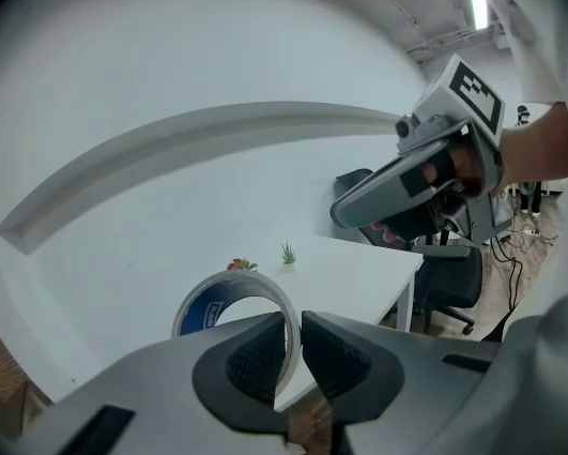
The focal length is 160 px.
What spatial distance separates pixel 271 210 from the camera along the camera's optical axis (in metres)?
0.820

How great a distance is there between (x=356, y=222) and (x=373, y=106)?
142.4 cm

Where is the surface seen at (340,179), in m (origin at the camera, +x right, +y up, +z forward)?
(0.353, 0.306, 0.961)

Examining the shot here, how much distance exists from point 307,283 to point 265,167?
0.581 meters

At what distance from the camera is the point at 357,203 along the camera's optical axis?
0.113 metres

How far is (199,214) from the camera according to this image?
0.656 m

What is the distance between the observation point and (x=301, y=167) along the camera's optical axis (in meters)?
0.889

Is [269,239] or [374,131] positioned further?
[374,131]

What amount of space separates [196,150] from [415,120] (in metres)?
0.755

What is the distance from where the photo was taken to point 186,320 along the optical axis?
0.109m

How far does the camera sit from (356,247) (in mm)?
659

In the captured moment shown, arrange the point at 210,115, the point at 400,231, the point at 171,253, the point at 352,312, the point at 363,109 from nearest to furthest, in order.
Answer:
the point at 400,231
the point at 352,312
the point at 210,115
the point at 171,253
the point at 363,109

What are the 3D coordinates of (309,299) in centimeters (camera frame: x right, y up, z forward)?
(7.8, -22.3, 46.9)

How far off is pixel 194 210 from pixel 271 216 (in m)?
0.364

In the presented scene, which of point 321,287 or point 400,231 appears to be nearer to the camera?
point 400,231

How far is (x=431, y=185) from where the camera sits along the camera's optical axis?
3.40 inches

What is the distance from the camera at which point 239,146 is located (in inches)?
28.15

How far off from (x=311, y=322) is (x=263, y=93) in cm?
81.6

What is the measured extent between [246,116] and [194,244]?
63.3 centimetres

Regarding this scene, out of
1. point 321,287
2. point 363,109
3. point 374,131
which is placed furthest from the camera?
point 374,131

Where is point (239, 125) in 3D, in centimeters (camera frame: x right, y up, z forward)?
(-22.0, 49.1, 70.4)

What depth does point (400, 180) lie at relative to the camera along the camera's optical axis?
96mm
